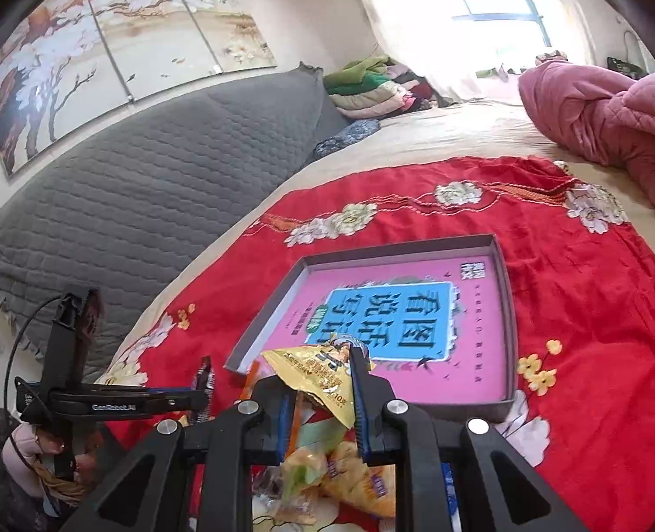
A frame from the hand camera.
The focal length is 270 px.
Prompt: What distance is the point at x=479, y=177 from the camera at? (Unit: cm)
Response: 46.1 cm, roughly.

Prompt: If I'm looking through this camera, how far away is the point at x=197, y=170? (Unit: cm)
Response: About 82.5 cm.

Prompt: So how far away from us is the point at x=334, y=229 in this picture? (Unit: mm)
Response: It's 532 mm away.

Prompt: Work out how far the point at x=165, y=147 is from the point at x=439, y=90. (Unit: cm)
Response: Around 229.6 cm.

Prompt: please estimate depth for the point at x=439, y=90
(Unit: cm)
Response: 190.8 cm from the camera.

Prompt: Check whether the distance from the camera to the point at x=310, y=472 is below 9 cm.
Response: No.

